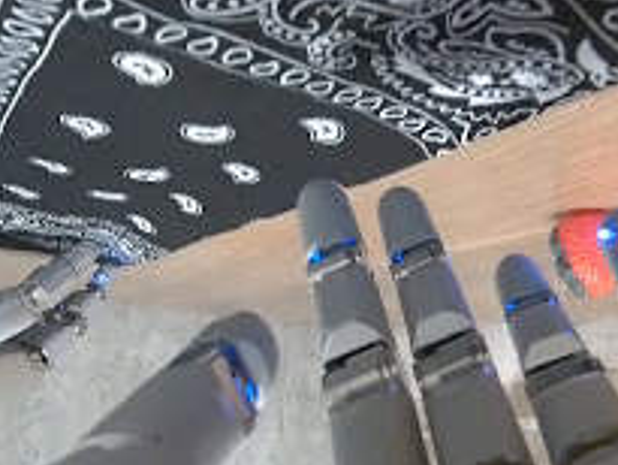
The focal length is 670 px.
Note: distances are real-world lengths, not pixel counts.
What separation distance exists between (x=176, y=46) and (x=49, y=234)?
1.049 feet

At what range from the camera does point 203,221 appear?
40.3 centimetres

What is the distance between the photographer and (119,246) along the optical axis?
1.665 ft

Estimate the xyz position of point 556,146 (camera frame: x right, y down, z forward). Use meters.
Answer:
(0.098, -0.030, 0.260)

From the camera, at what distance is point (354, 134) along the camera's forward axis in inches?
10.07

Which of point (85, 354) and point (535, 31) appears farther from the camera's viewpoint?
point (85, 354)

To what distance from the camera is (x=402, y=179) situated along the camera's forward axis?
1.059 ft

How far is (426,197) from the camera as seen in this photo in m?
0.34

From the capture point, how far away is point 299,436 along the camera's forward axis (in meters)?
1.01

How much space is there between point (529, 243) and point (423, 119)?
21.3 cm

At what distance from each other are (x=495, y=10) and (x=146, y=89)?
0.12m

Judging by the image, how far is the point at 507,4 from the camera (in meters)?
0.17

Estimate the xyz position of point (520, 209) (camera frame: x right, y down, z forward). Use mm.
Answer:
(112, -10, 347)

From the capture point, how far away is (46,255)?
59.7cm

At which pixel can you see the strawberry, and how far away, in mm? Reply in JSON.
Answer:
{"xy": [580, 230], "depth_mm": 329}

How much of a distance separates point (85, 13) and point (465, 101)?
114 mm
